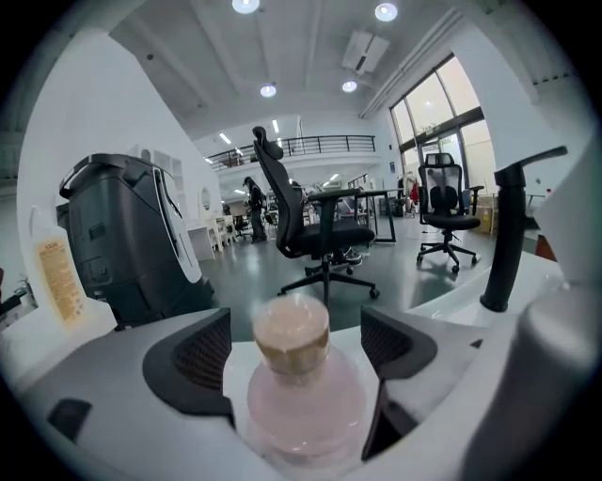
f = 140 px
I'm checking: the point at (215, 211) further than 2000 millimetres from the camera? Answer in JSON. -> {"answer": true}
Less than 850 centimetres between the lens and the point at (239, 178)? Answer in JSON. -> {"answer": true}
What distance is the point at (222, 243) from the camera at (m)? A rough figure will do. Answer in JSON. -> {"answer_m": 3.54}
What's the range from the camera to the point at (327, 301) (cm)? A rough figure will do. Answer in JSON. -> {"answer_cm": 78}
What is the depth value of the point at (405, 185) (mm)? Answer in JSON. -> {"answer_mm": 3911}
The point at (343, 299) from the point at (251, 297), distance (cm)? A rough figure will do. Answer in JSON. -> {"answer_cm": 70}
